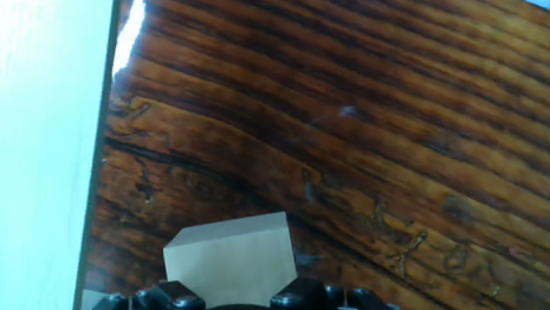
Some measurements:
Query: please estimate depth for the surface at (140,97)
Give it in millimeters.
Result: 548
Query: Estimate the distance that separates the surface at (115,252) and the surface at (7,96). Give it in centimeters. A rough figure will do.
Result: 31
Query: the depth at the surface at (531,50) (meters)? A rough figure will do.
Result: 0.50
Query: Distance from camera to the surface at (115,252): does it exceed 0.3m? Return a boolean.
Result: true
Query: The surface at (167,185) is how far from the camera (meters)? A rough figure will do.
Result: 0.55
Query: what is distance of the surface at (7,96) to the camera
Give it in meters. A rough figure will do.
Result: 0.29
